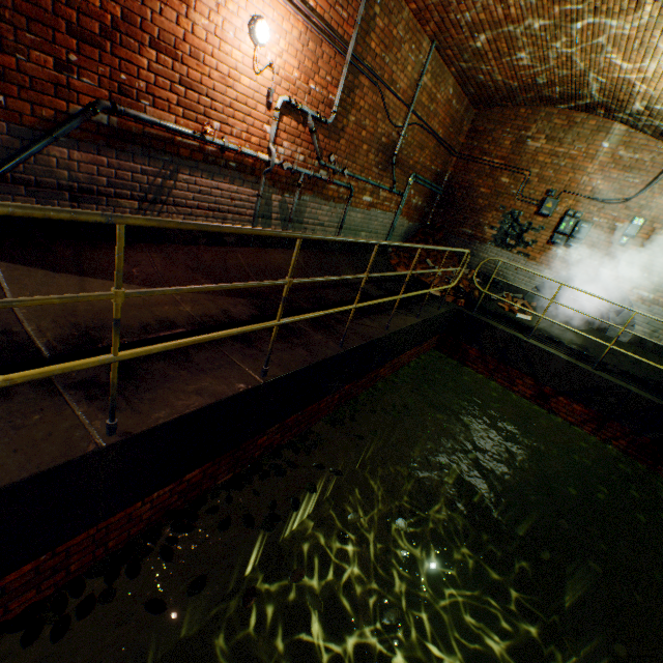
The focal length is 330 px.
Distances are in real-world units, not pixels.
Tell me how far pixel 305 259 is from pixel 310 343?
2.36m

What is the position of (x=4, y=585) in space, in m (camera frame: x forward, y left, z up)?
(1.93, 1.90, -1.48)

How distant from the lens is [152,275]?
354 cm

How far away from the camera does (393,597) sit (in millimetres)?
6555

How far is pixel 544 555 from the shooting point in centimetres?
371

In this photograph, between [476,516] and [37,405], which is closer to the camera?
[37,405]

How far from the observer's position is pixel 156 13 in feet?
9.75

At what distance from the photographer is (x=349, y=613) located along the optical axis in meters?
6.01

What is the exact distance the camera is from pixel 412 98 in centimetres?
646

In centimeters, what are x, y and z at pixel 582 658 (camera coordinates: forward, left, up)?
(532, -403, -525)

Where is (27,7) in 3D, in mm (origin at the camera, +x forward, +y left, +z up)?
(2406, 2207, 2350)

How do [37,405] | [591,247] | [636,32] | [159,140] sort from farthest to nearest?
[591,247] → [636,32] → [159,140] → [37,405]

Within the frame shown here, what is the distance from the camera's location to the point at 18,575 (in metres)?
1.97

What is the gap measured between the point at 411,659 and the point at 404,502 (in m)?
2.97

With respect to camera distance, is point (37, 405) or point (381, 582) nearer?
point (37, 405)

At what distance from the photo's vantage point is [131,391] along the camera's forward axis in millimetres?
2365

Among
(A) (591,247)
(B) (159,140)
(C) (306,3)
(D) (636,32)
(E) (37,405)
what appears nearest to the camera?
(E) (37,405)

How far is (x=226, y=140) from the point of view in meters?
3.94

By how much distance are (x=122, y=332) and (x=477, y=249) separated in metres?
9.16

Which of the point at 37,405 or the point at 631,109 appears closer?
the point at 37,405

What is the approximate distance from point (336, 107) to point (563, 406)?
281 inches

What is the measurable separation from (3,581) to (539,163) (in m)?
11.0

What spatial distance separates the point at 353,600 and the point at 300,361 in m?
5.53
